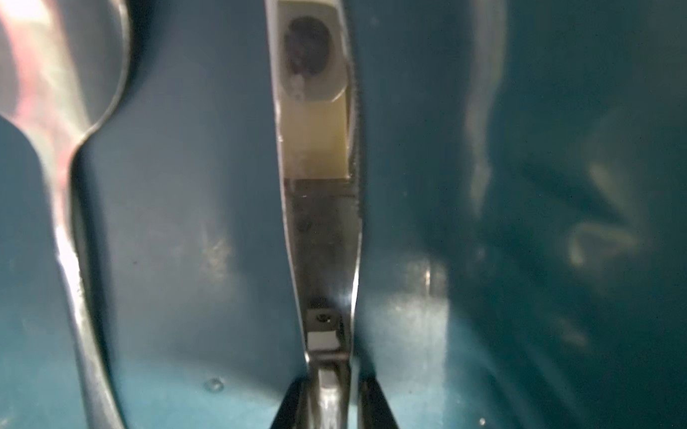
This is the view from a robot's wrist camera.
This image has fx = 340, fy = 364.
- estimated depth of the surface at [0, 185]: 6.6 centimetres.
- the surface at [0, 185] → the surface at [5, 98] length: 1.9 centimetres.
- the surface at [210, 291] distance from viewpoint: 7.8 centimetres.
